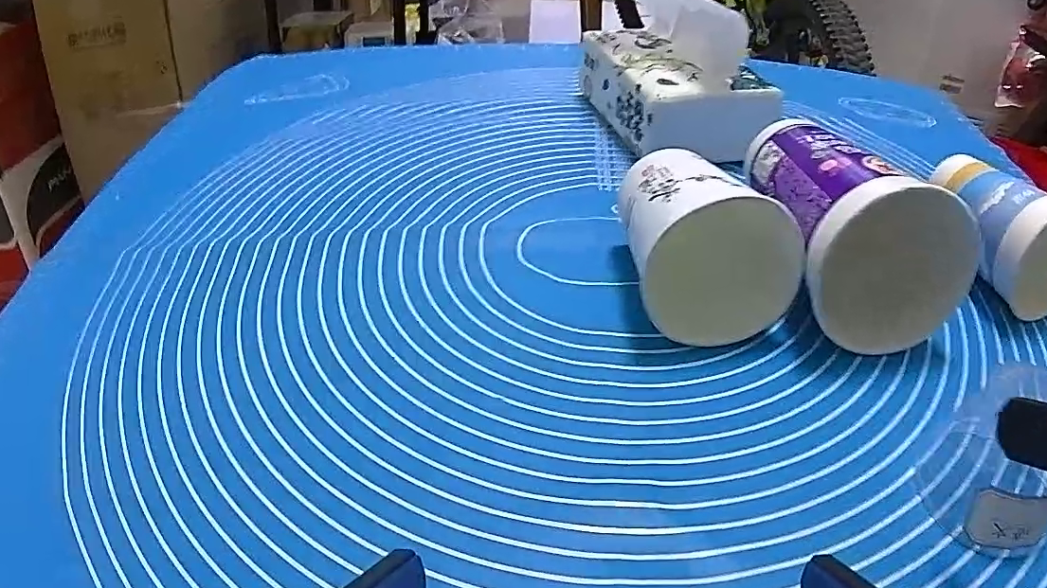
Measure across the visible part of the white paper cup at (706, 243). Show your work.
Real size: about 6.4 cm
Edge pixels: (635, 263), (794, 220)
Apparent size = sqrt((794 - 635)^2 + (263 - 220)^2) = 165 px
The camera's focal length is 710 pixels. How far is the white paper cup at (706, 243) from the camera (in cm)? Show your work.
Depth = focal length * real size / apparent size = 710 * 6.4 / 165 = 27.5 cm
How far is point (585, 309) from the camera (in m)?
0.301
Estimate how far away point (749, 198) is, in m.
0.252
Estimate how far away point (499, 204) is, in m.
0.361
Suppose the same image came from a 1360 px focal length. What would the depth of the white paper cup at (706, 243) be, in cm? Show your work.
Depth = focal length * real size / apparent size = 1360 * 6.4 / 165 = 52.8 cm
